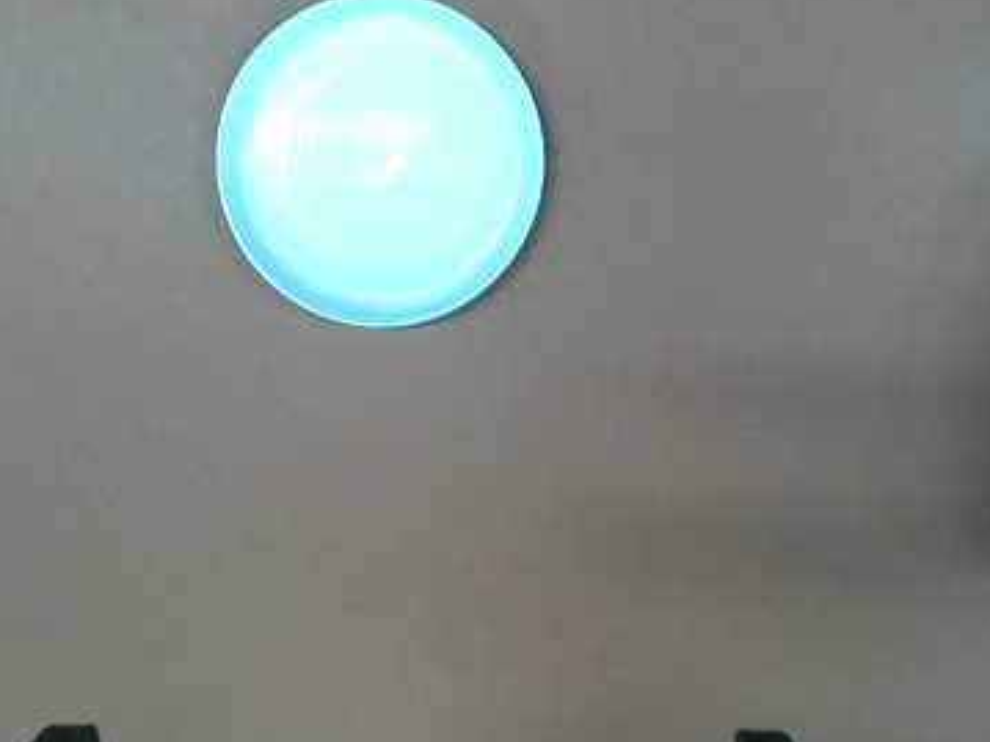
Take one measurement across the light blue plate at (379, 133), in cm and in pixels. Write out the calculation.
Actual size ≈ 18.2 cm
Edge pixels: (219, 159), (541, 159)
Size in pixels = 541 − 219 = 322 px
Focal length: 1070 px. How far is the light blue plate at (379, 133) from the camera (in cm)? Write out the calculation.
Depth = focal length × actual size ÷ size in pixels = 1070 × 18.2 ÷ 322 = 60.5 cm
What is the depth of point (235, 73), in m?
0.61
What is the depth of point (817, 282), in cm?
61.6
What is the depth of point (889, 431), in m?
0.63
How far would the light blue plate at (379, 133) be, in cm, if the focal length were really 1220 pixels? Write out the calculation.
Depth = focal length × actual size ÷ size in pixels = 1220 × 18.2 ÷ 322 = 69.0 cm
